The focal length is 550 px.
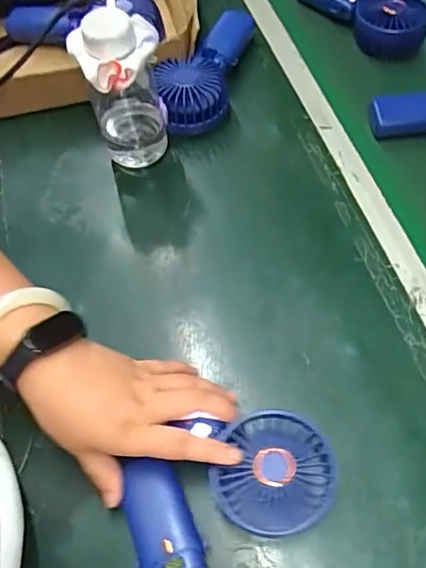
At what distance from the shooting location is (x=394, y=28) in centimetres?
62.4

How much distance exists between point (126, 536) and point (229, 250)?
0.27 m

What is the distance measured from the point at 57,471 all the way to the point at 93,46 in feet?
1.13

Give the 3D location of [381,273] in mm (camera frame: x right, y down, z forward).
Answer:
(157, -10, 499)

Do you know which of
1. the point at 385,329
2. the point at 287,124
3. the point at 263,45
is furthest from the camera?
the point at 263,45

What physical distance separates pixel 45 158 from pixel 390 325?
0.39 m

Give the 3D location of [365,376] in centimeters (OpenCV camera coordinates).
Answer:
(13.0, 7.9, 45.1)

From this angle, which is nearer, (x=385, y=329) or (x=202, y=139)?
(x=385, y=329)

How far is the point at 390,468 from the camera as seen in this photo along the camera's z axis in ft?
1.35

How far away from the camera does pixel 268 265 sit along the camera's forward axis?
1.694 feet

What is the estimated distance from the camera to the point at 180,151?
1.929 ft

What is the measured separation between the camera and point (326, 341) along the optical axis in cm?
47.0

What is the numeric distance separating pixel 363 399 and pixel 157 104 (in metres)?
0.35

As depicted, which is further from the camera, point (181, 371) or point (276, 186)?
point (276, 186)

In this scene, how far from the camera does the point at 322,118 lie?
0.60 metres

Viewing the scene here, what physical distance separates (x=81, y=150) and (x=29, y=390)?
0.30 m

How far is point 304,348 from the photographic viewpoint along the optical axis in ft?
1.54

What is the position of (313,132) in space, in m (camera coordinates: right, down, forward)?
(0.108, -0.160, 0.582)

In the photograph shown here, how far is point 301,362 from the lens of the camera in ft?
1.52

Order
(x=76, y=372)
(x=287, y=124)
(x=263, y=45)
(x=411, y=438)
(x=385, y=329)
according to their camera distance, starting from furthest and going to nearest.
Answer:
1. (x=263, y=45)
2. (x=287, y=124)
3. (x=385, y=329)
4. (x=411, y=438)
5. (x=76, y=372)

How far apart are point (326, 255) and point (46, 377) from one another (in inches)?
10.85

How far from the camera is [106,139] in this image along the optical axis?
22.50 inches

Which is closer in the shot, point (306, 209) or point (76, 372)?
point (76, 372)
